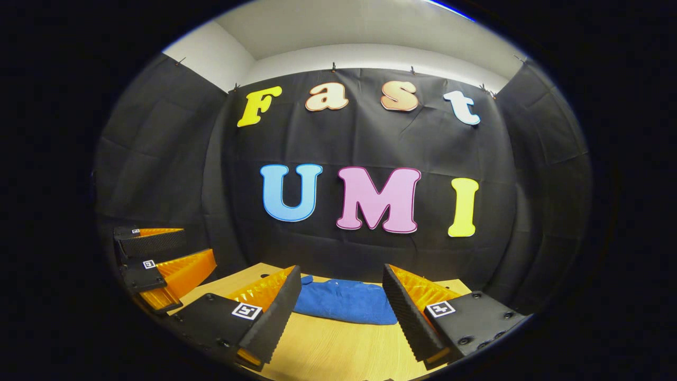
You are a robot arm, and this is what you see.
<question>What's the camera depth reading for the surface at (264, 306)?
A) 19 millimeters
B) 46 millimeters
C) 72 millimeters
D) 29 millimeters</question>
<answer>C</answer>
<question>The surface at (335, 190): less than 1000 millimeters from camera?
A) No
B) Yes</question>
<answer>B</answer>
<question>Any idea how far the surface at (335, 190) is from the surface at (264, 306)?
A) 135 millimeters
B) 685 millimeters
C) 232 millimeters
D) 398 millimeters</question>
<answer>B</answer>
